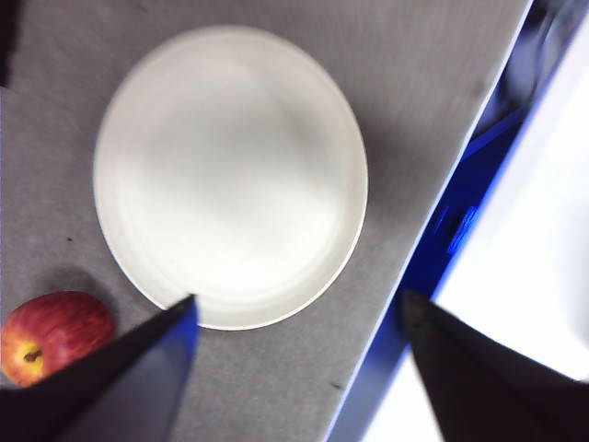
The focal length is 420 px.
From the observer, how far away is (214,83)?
29.8 cm

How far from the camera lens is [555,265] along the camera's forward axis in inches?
10.35

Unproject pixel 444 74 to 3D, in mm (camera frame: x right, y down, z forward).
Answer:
(89, -92, 262)

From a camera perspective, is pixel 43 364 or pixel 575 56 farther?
pixel 43 364

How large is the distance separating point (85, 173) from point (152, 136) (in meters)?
0.079

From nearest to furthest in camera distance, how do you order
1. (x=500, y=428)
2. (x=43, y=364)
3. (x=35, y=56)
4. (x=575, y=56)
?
(x=500, y=428) < (x=575, y=56) < (x=43, y=364) < (x=35, y=56)

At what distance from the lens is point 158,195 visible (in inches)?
12.57

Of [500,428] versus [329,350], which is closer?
[500,428]

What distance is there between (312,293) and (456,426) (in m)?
0.188

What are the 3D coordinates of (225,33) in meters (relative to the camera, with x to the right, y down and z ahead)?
(-0.052, -0.128, 0.285)

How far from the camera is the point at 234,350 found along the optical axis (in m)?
0.323

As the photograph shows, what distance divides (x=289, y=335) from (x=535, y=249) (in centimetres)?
17.6

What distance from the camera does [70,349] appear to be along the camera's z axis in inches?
11.58

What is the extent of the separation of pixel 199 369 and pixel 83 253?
0.460 feet

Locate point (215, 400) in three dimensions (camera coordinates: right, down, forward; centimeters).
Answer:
(-6.7, 14.1, 33.0)

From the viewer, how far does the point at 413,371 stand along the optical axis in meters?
0.288

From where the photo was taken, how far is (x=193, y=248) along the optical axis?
12.47 inches

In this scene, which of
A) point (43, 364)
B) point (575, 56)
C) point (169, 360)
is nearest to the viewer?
point (169, 360)

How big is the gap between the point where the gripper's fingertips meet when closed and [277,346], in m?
0.201

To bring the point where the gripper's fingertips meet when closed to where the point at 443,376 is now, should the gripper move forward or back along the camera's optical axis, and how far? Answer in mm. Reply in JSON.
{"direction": "back", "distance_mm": 19}

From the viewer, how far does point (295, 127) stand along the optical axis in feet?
0.940

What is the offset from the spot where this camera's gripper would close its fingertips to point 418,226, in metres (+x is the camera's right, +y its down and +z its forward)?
(0.076, -0.026, 0.152)

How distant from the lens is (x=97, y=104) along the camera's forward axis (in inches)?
13.29

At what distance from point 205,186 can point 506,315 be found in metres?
0.225

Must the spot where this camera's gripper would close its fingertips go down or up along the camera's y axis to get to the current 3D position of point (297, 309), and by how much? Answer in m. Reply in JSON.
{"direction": "down", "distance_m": 0.031}

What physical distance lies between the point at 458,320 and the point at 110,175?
0.938ft
